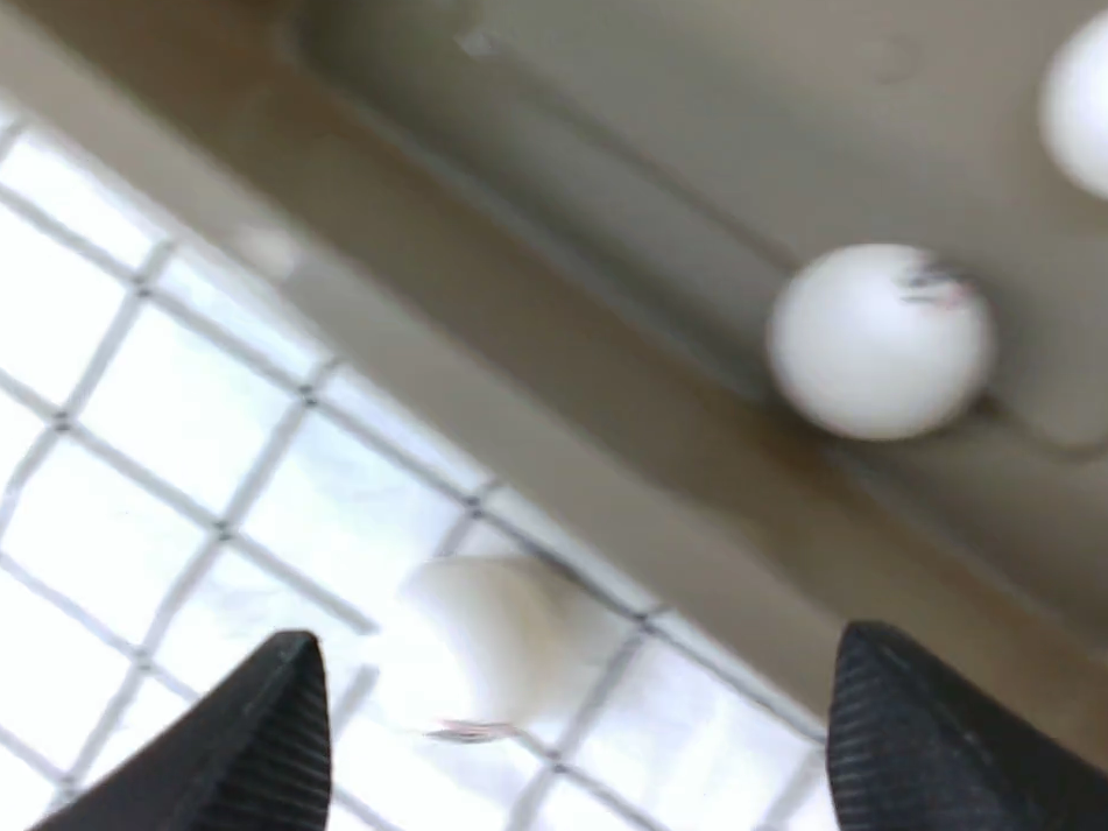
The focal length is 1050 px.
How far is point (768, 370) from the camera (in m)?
0.238
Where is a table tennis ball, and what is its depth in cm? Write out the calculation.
Pixel: (882, 322)
Edges: (768, 342), (994, 342)
Apparent size = 994 - 768 = 226 px
Actual size ≈ 4.5 cm
Depth = focal length * actual size / apparent size = 1050 * 4.5 / 226 = 20.9 cm
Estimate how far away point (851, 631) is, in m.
0.111
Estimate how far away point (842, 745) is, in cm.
11.2
